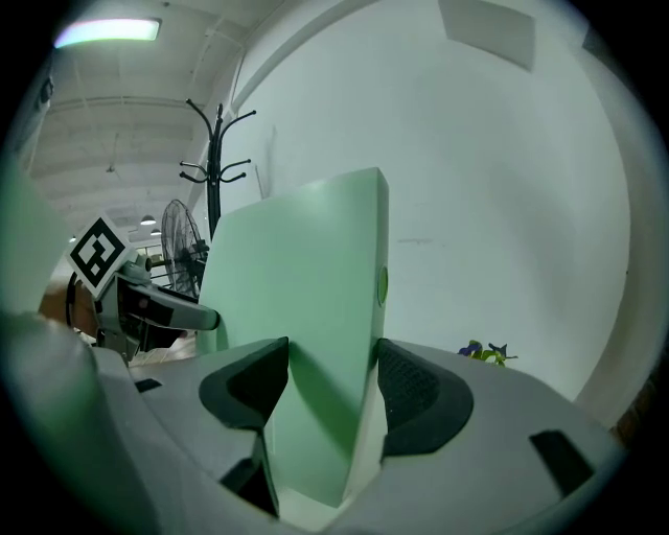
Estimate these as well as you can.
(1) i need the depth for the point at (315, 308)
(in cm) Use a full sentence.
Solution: In camera coordinates, the point at (315, 308) has a depth of 9.8 centimetres.
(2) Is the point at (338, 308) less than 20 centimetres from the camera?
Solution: yes
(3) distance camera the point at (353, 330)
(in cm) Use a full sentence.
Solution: Looking through the camera, the point at (353, 330) is about 8.7 centimetres away.
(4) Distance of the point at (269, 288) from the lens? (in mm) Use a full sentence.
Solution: Looking through the camera, the point at (269, 288) is about 114 millimetres away.
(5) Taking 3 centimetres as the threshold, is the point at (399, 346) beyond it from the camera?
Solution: yes
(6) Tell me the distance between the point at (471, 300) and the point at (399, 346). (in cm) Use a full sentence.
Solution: Measured point to point, the point at (471, 300) and the point at (399, 346) are 32.2 centimetres apart.
